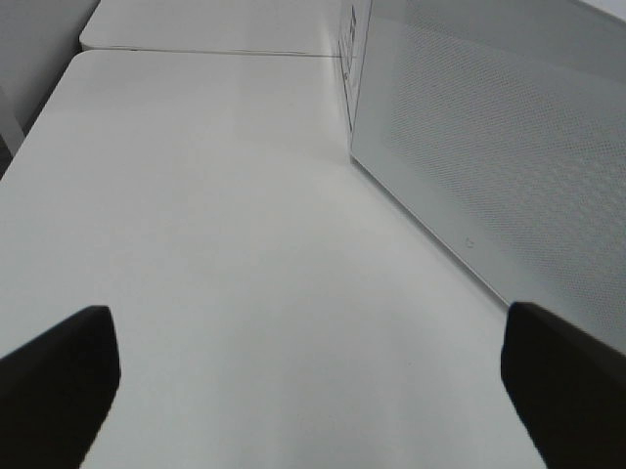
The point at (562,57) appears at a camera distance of 29 cm.
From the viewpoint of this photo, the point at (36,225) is 46 cm away.
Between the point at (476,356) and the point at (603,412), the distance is 32 cm.
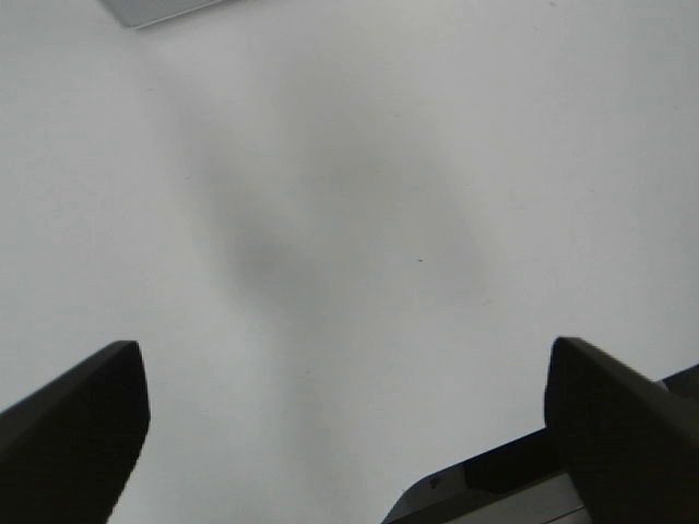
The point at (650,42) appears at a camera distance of 37 cm.
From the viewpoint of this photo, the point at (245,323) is 34 cm away.
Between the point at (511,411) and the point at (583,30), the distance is 26 cm.
